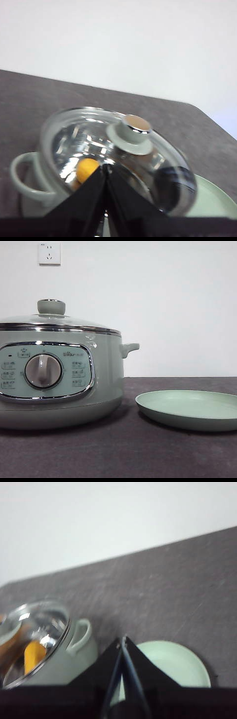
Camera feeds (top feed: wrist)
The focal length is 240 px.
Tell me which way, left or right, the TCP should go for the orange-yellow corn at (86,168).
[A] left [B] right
A
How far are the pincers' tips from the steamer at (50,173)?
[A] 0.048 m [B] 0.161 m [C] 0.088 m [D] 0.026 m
B
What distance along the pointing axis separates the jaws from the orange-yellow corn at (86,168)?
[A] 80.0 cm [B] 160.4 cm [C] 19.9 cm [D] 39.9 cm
C
